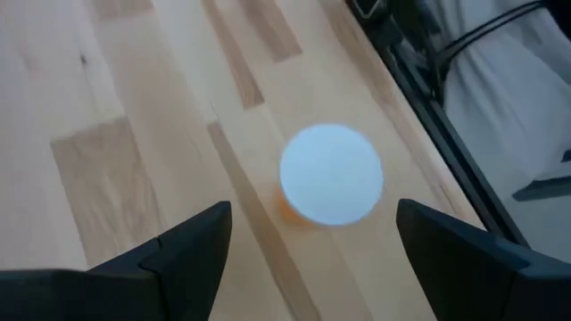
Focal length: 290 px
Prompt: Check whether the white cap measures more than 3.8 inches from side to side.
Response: No

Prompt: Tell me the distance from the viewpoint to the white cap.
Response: 4.9 inches

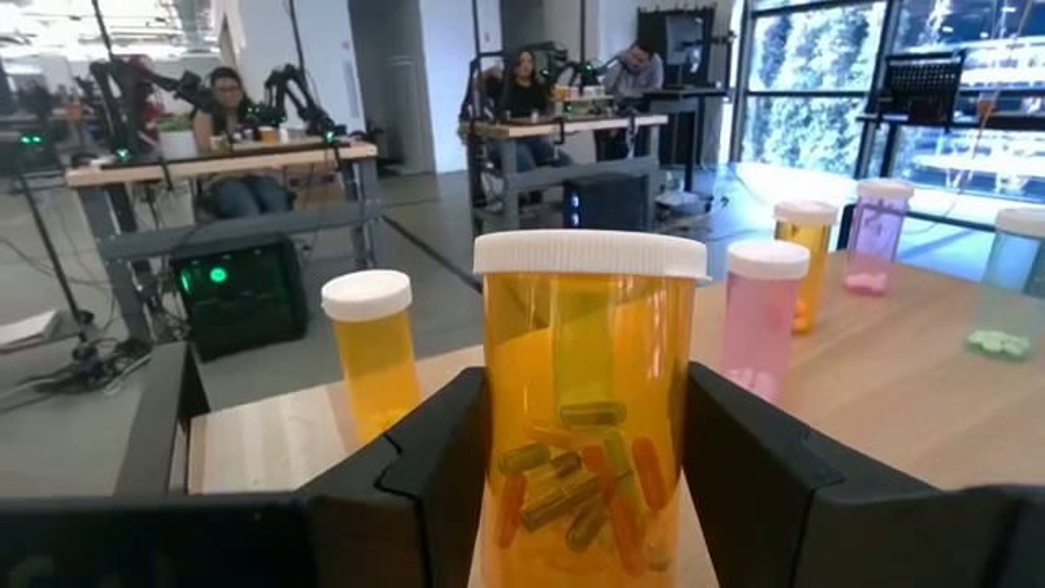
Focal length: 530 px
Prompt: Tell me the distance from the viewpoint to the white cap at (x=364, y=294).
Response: 6.3 inches

